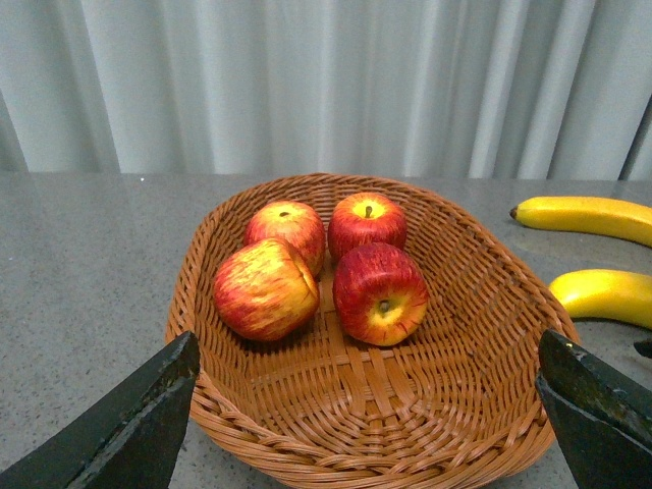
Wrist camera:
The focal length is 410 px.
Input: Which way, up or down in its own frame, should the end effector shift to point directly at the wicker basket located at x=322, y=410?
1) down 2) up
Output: 1
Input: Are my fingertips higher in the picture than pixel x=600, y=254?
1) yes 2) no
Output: 2
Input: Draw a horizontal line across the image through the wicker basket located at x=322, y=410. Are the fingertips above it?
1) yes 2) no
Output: 1
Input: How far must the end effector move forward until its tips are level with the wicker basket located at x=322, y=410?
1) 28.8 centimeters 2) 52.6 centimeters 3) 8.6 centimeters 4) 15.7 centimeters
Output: 3
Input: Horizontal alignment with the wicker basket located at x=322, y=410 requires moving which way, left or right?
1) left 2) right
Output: 1
